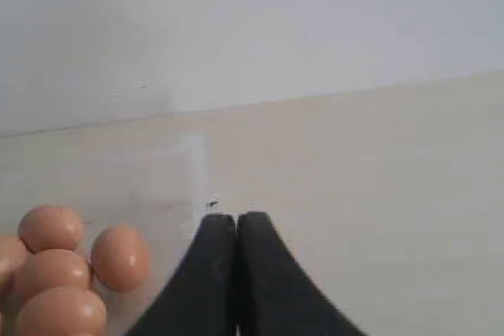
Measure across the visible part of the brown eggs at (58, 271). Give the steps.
True span: about 5.6 cm
Edges: (13, 286), (86, 263)
Span in pixels = sqrt((86 - 13)^2 + (286 - 263)^2) = 77 px
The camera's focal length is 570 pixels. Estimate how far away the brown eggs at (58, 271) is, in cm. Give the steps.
Depth = focal length * true span / span in pixels = 570 * 5.6 / 77 = 41.5 cm
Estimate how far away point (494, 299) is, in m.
0.38
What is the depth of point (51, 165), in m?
0.64
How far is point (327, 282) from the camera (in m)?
0.42
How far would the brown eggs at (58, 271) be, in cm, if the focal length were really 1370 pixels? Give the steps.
Depth = focal length * true span / span in pixels = 1370 * 5.6 / 77 = 99.6 cm
